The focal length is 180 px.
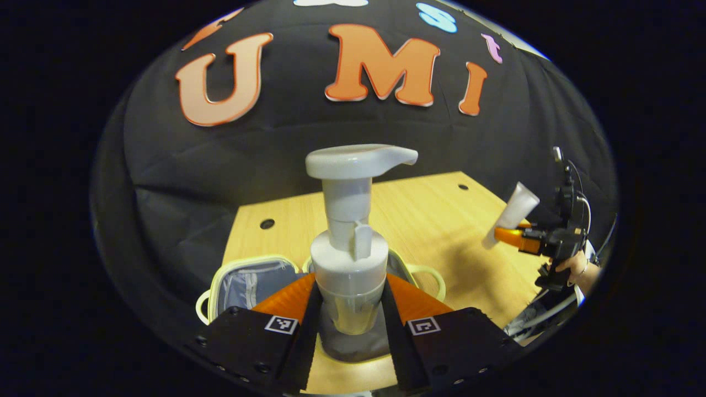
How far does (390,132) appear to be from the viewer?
0.538m

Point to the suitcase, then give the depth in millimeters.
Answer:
(248, 280), 322 millimeters

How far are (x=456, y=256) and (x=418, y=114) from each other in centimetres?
51.6

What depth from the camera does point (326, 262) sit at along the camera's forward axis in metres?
0.091

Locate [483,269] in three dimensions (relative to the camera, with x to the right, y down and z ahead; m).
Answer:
(0.364, 0.209, 0.354)

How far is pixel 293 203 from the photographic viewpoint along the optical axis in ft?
2.115

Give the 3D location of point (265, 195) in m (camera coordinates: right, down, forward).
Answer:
(-0.326, -0.031, 0.608)

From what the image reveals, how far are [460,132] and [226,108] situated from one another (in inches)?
32.08

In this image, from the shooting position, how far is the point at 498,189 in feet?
2.849

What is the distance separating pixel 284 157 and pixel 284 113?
168 millimetres

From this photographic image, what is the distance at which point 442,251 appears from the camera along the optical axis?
1.424 feet

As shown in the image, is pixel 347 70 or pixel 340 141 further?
pixel 340 141

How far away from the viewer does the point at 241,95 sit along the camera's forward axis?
313 millimetres

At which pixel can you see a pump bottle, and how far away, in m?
(349,259), 0.092 m

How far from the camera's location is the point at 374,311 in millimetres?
117

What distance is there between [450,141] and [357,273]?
2.370ft

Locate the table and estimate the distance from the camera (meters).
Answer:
[419, 220], 0.550 meters

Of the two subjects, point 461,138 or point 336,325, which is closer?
point 336,325

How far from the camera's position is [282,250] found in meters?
0.455

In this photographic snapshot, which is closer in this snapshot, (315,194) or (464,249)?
(464,249)
